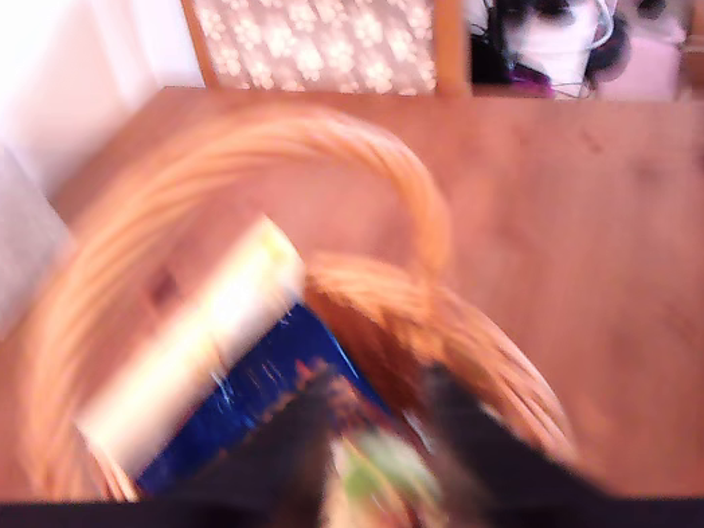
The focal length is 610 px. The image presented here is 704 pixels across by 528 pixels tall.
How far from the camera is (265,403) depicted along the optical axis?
265 millimetres

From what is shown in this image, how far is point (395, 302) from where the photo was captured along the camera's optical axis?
0.295 m

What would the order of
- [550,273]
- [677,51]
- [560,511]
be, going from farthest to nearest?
[677,51], [550,273], [560,511]

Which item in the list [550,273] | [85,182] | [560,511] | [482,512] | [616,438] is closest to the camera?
[560,511]

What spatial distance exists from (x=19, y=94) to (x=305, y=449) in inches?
24.21

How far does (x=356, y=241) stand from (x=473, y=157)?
0.136 metres

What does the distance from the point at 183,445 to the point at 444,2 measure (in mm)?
476

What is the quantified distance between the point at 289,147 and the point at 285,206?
1.108 feet

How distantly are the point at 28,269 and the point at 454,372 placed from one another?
400 millimetres

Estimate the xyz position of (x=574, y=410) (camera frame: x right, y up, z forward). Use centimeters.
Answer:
(13.4, -8.8, 36.7)

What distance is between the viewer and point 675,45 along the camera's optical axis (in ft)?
5.549

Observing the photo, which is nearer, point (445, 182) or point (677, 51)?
point (445, 182)

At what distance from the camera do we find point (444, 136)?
22.56 inches

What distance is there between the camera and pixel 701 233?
1.429 ft

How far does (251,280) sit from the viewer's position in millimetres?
277

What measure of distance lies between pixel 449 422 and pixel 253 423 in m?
0.172

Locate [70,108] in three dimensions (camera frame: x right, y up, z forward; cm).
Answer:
(-30.0, 16.6, 65.0)

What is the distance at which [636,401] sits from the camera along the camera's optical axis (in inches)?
14.31

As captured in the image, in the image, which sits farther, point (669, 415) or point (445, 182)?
point (445, 182)

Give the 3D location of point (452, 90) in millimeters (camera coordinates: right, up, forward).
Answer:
(103, 178, 620)

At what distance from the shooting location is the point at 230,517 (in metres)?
0.069

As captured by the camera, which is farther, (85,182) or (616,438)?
(85,182)

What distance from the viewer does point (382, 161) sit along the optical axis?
23.4cm
